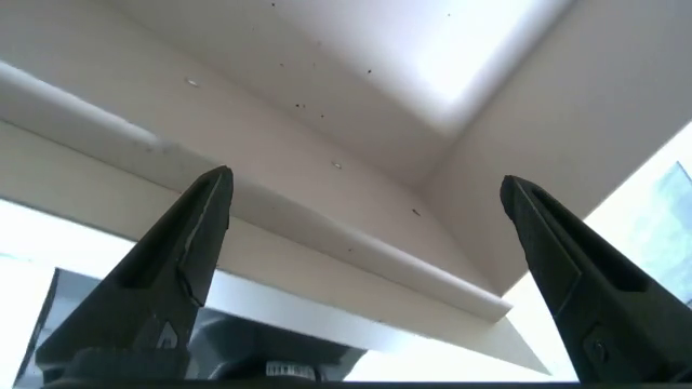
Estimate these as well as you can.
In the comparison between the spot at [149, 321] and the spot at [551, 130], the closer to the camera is the spot at [149, 321].
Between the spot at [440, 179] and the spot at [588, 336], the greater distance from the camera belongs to the spot at [440, 179].
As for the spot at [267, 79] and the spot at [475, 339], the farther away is the spot at [267, 79].
